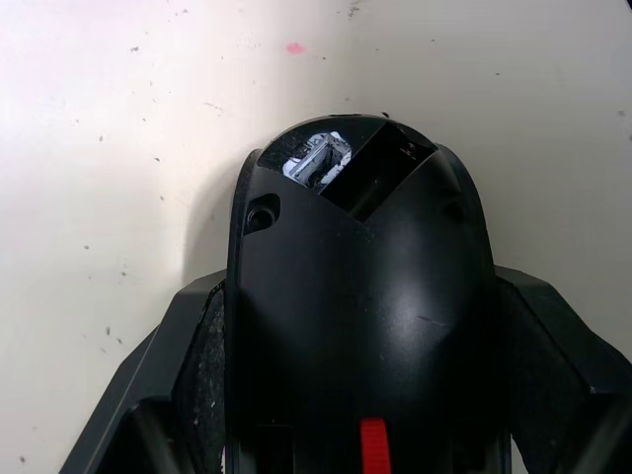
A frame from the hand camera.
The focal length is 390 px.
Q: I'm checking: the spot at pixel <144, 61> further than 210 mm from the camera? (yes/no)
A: no
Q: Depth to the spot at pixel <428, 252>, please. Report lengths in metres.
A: 0.081 m
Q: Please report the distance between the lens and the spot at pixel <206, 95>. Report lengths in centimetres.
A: 12.8 cm
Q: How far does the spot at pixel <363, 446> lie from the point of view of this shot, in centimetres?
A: 6.8 cm
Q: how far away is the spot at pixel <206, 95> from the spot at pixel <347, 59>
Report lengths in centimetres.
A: 4.9 cm
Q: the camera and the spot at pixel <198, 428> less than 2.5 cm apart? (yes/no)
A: no
